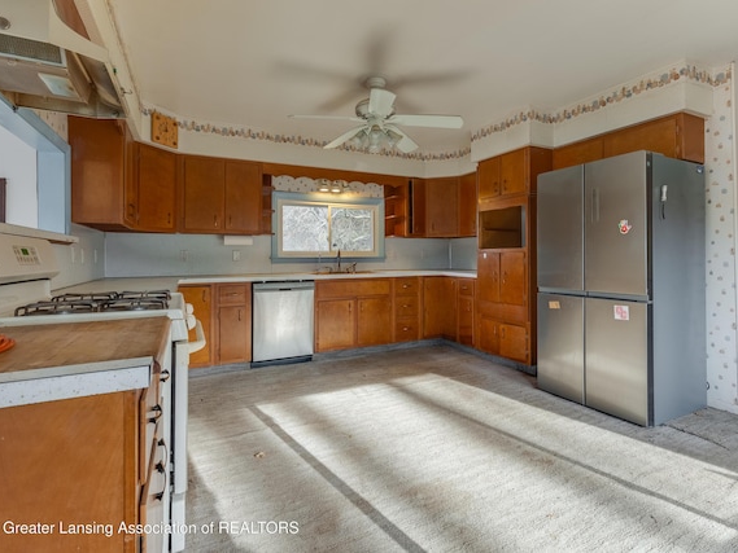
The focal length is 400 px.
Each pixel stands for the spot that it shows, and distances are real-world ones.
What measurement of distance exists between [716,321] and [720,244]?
55 centimetres

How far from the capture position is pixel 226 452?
2.26 metres

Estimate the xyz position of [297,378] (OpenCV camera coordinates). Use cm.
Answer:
(-65, 93, 365)

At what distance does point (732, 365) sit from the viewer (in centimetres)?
272

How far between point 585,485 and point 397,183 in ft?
12.9

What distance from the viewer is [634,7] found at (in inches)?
83.4

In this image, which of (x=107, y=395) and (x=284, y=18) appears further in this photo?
(x=284, y=18)

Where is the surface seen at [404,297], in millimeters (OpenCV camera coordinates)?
(421, 247, 4746)

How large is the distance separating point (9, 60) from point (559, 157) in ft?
12.4

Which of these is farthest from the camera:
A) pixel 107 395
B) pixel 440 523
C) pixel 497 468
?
pixel 497 468

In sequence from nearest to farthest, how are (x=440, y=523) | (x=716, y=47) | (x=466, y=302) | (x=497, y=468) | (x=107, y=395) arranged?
(x=107, y=395), (x=440, y=523), (x=497, y=468), (x=716, y=47), (x=466, y=302)

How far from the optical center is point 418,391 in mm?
3252

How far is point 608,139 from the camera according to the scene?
323 centimetres

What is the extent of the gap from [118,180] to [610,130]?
12.2ft

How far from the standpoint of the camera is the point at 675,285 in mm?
2601

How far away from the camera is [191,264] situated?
13.8 feet

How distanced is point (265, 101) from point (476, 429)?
3123 millimetres

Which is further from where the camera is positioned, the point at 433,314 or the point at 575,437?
the point at 433,314

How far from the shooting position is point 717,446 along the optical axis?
2240 millimetres

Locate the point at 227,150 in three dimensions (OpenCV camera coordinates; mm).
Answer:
(-1447, -1291, 4122)

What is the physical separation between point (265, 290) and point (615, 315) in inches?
118

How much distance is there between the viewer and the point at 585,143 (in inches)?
135

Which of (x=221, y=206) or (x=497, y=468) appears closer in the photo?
(x=497, y=468)
